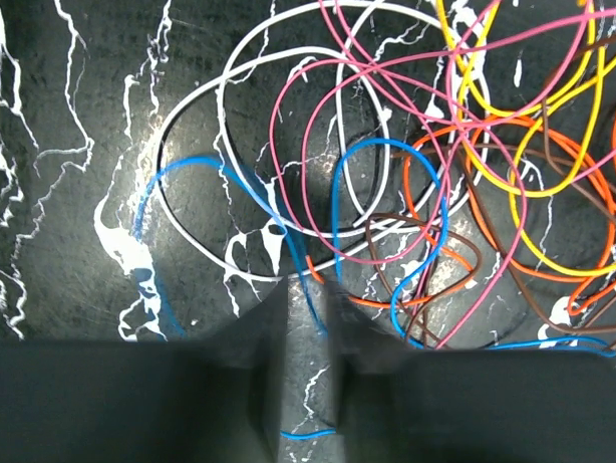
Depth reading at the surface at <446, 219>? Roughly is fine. around 159 millimeters
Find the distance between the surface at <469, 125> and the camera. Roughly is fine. around 157 millimeters
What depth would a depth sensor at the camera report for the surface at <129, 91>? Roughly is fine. around 148 millimeters
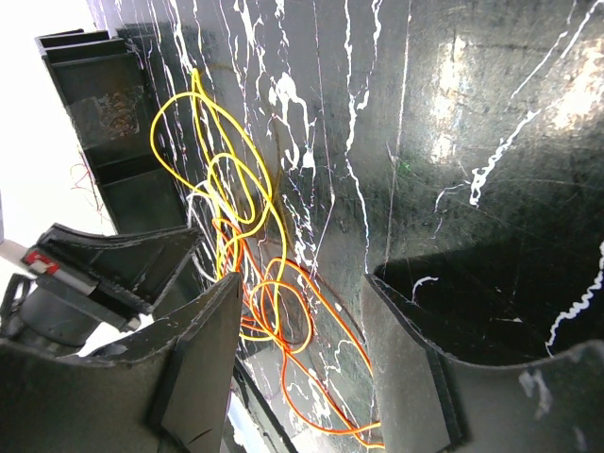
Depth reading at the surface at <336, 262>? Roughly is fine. around 168 millimeters
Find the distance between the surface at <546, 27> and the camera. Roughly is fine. around 67 millimeters
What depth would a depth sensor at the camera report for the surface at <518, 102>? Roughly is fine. around 76 millimeters
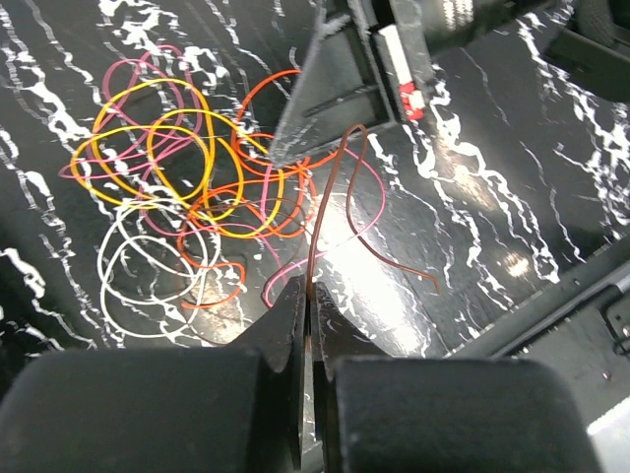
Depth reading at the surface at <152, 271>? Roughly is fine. around 361 millimeters
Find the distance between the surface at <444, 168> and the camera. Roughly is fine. around 384 millimeters
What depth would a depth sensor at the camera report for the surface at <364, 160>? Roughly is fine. around 375 millimeters
